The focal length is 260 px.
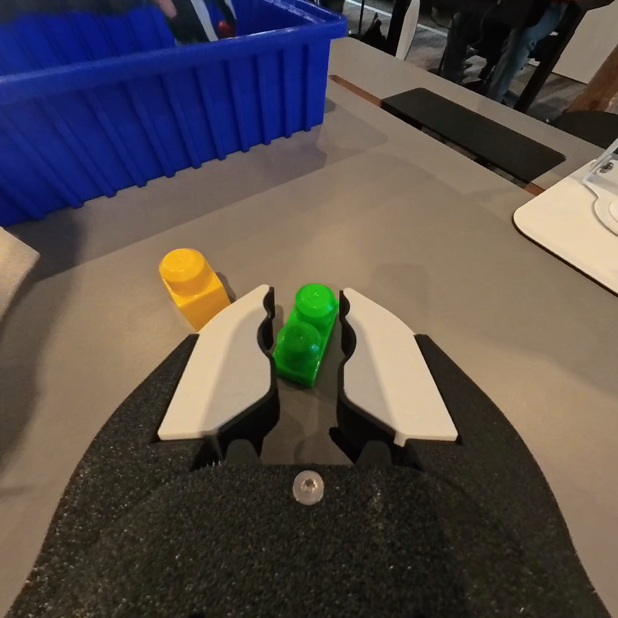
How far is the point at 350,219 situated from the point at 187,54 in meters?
0.20

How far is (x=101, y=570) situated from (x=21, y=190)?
0.33 m

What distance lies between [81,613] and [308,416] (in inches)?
5.48

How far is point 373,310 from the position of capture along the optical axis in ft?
0.34

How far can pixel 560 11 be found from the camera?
1.18 metres

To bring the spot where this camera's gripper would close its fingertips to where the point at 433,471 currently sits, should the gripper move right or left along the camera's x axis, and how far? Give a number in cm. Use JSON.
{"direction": "right", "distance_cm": 2.7}

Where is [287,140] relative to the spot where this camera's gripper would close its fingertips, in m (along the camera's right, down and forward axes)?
(-0.027, -0.212, 0.199)

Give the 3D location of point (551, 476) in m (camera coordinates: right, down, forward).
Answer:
(0.145, 0.100, 0.154)

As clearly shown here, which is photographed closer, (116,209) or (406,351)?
(406,351)

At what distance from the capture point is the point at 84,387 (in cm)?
17.3

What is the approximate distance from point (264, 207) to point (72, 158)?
6.89 inches

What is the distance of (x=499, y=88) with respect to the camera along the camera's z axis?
1604 millimetres

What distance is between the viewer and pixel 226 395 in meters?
0.07

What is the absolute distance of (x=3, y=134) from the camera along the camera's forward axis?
200 millimetres

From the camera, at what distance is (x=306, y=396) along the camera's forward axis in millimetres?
175

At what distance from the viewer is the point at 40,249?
234mm

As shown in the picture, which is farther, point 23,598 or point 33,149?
point 33,149

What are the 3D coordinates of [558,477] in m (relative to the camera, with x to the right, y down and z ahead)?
(0.149, 0.101, 0.154)

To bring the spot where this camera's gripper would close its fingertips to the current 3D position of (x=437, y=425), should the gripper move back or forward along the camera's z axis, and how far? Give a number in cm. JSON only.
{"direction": "back", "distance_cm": 8.0}

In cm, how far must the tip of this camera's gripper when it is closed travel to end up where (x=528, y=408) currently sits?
17.0

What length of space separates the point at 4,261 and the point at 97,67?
0.18m

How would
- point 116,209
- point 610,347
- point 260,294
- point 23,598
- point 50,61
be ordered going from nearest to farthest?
1. point 23,598
2. point 260,294
3. point 610,347
4. point 116,209
5. point 50,61

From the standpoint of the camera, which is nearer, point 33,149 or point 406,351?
point 406,351

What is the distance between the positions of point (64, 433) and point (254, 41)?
34.9cm

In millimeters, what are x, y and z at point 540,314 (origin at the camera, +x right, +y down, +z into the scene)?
(190, 5, 213)

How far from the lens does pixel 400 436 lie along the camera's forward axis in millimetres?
61

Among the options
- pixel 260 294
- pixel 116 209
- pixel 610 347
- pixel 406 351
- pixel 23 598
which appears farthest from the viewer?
pixel 116 209
